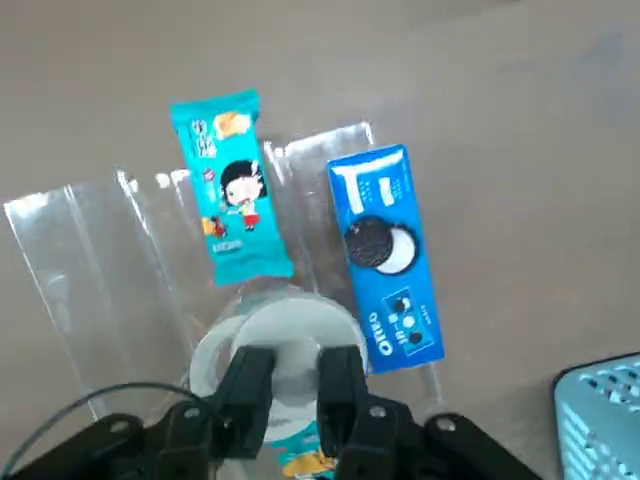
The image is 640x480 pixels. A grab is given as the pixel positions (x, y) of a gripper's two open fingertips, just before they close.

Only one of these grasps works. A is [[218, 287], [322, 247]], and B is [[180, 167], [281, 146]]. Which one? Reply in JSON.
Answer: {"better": "B", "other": "off_balance"}

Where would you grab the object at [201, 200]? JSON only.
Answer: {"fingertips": [[192, 202], [287, 184]]}

